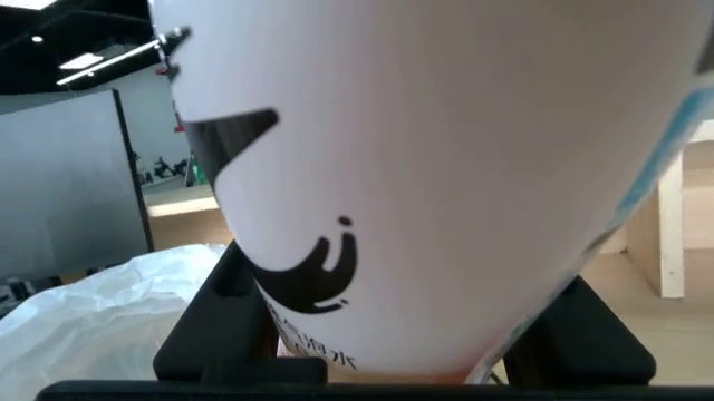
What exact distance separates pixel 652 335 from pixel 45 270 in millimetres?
869

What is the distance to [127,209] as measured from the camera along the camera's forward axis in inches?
23.32

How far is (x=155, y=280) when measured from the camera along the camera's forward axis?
16.40 inches

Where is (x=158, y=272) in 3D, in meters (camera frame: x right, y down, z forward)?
(-0.229, 0.082, 0.420)

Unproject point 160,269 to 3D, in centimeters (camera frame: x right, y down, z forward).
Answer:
(-22.8, 7.8, 42.1)

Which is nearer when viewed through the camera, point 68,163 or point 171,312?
point 171,312

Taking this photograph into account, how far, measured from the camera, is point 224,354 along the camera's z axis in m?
0.07

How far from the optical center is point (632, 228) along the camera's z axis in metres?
0.41

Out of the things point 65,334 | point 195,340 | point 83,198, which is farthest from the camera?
point 83,198

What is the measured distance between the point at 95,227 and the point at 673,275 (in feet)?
2.58

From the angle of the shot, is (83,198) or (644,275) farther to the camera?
(83,198)

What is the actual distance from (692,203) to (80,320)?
65.2cm

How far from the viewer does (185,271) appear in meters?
0.43

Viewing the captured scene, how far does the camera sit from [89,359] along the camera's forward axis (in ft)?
1.28

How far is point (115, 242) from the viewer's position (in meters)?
0.60

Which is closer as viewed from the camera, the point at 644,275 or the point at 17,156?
the point at 644,275

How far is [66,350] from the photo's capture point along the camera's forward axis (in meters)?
0.37

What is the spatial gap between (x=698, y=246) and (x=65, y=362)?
2.255 feet

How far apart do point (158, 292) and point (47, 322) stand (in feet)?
0.33

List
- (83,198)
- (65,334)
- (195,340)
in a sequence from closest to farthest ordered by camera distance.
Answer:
1. (195,340)
2. (65,334)
3. (83,198)

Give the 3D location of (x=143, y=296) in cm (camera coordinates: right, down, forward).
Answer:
(-24.1, 10.8, 41.0)

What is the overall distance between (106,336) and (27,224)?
1.331 ft

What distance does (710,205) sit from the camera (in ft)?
1.23
